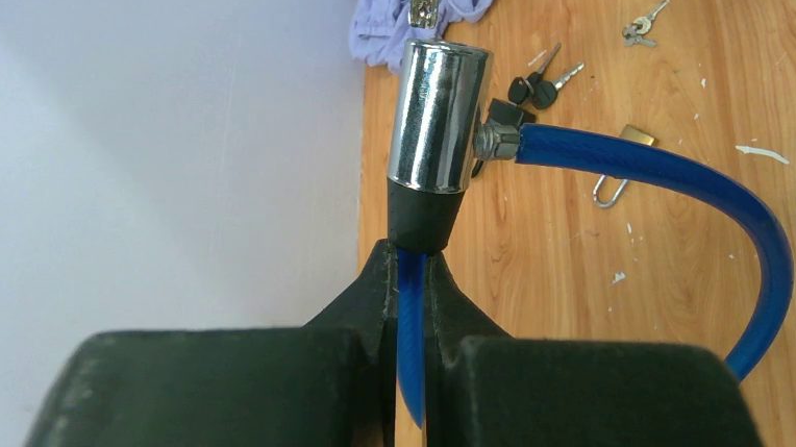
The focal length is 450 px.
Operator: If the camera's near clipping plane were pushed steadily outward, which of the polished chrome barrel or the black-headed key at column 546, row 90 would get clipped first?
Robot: The polished chrome barrel.
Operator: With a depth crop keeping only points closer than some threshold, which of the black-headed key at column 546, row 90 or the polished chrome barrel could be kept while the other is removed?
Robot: The polished chrome barrel.
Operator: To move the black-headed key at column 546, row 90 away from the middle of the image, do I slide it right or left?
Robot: Right.
